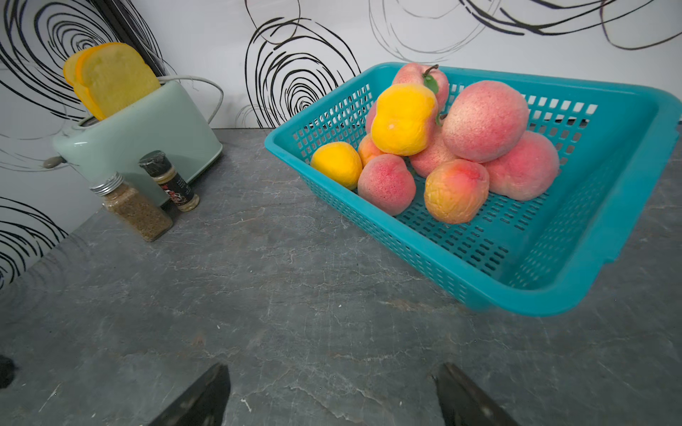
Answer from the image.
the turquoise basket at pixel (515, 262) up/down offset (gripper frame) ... 7 centimetres down
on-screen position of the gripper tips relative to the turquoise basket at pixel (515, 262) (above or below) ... below
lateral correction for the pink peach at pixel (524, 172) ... right
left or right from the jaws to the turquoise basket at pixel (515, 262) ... right
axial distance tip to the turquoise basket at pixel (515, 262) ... 14 centimetres
